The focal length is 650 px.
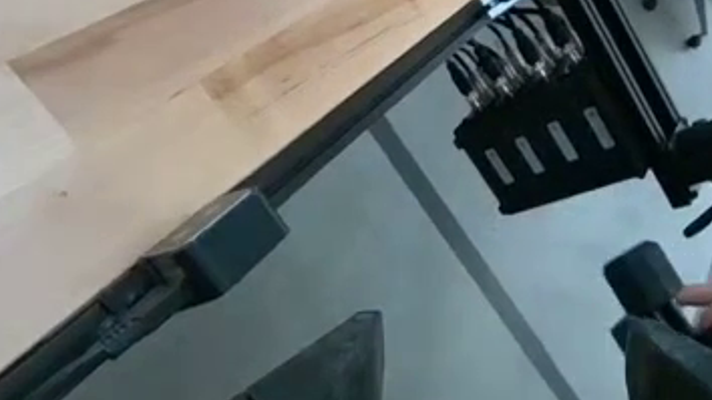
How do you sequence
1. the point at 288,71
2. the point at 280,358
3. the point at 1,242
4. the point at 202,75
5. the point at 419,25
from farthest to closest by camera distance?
the point at 280,358 > the point at 419,25 > the point at 288,71 > the point at 202,75 > the point at 1,242

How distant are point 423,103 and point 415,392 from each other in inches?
29.69

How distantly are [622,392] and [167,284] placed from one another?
6.564 ft

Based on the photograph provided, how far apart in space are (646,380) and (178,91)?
0.291 meters

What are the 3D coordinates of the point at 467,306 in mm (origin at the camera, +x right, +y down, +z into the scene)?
(287, 272, 1633)

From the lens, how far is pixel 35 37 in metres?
0.306

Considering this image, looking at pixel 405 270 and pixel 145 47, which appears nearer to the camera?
pixel 145 47

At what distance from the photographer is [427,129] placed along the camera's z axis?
5.671ft

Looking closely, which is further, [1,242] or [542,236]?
[542,236]

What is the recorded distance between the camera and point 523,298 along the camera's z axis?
5.833 ft

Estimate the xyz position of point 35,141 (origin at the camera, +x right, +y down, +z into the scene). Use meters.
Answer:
(-0.131, -0.024, 0.294)

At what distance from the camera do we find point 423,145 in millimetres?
1699

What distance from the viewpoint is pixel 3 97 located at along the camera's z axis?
292 mm

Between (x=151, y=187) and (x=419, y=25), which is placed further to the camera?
(x=419, y=25)

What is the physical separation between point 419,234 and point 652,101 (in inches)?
39.38

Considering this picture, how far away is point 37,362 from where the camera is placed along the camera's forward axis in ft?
0.886

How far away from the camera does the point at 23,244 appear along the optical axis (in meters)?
0.281

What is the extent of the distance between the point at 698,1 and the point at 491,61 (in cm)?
314.0

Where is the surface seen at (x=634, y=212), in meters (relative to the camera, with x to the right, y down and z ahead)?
(1.033, 0.042, 2.296)

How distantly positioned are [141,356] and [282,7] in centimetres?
90.6

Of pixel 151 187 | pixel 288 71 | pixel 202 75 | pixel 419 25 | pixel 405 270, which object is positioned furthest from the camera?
pixel 405 270

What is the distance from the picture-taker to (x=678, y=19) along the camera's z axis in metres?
3.109

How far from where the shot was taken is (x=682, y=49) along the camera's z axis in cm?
303.7
